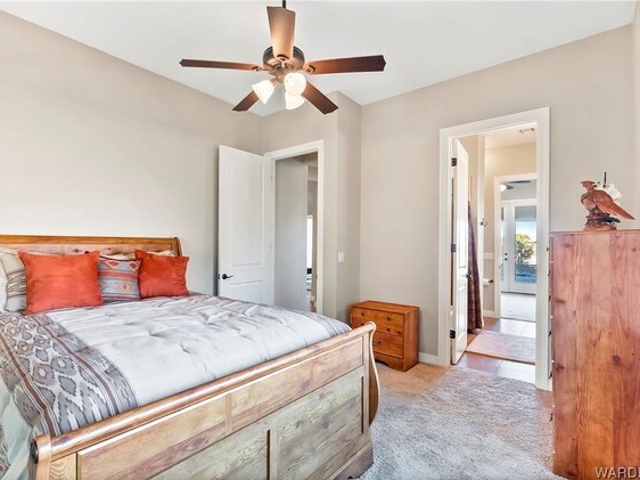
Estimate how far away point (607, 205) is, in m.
1.86
